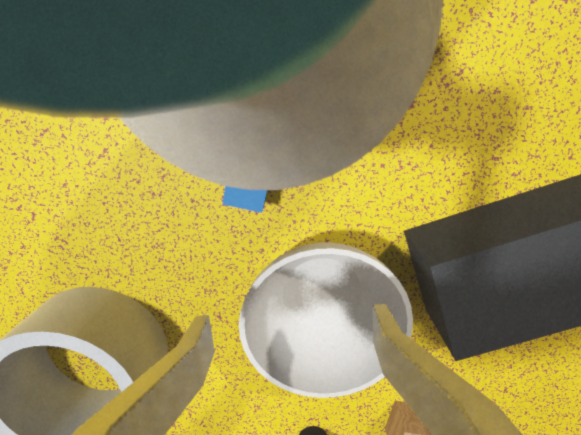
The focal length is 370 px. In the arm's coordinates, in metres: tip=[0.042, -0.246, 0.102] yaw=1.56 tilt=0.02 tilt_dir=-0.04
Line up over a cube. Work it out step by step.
Cube: at (407, 430)
Where the gripper would land: (294, 262)
Error right in the image ≈ 0.068 m
Error up in the image ≈ -0.122 m
Image right, in the arm's axes = (cos(yaw), sin(yaw)) = (cos(1.56), sin(1.56)) = (0.011, 1.000)
Image up, in the arm's axes = (-sin(yaw), cos(yaw)) = (-1.000, 0.011)
Move = error right × image right + error up × image up = 0.068 × (0.011, 1.000) + (-0.122) × (-1.000, 0.011) = (0.123, 0.067) m
Target = tip + move = (0.042, -0.246) + (0.123, 0.067) = (0.165, -0.179) m
Distance to move = √(0.123² + 0.067²) = 0.140 m
Lined up before moving (within 0.02 m)? 0.140 ≥ 0.02, so no
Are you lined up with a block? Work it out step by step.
Block: at (523, 265)
Where the gripper would land: (294, 262)
Error right in the image ≈ 0.118 m
Error up in the image ≈ 0.010 m
Image right, in the arm's axes = (cos(yaw), sin(yaw)) = (cos(1.56), sin(1.56)) = (0.011, 1.000)
Image up, in the arm's axes = (-sin(yaw), cos(yaw)) = (-1.000, 0.011)
Move = error right × image right + error up × image up = 0.118 × (0.011, 1.000) + 0.010 × (-1.000, 0.011) = (-0.009, 0.118) m
Target = tip + move = (0.042, -0.246) + (-0.009, 0.118) = (0.033, -0.128) m
Distance to move = √((-0.009)² + 0.118²) = 0.118 m
Lined up (within 0.02 m)? 0.118 ≥ 0.02, so no
